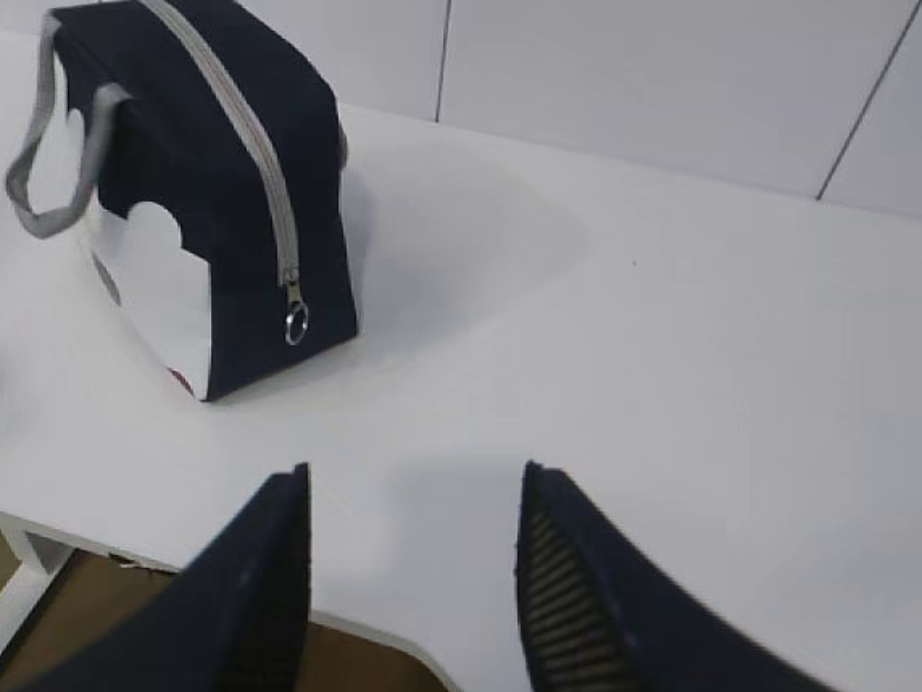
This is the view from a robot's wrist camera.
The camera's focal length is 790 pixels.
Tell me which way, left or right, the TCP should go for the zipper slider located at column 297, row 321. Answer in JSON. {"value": "left"}
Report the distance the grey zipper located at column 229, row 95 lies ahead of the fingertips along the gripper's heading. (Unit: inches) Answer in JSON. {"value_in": 15.3}
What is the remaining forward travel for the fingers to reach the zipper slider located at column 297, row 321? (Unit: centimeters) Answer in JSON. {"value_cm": 40.5}
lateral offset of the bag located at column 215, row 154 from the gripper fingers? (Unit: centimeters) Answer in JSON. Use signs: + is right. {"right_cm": -10.6}
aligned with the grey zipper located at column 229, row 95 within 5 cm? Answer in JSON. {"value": false}
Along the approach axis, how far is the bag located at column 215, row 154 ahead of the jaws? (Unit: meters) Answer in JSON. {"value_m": 0.363}
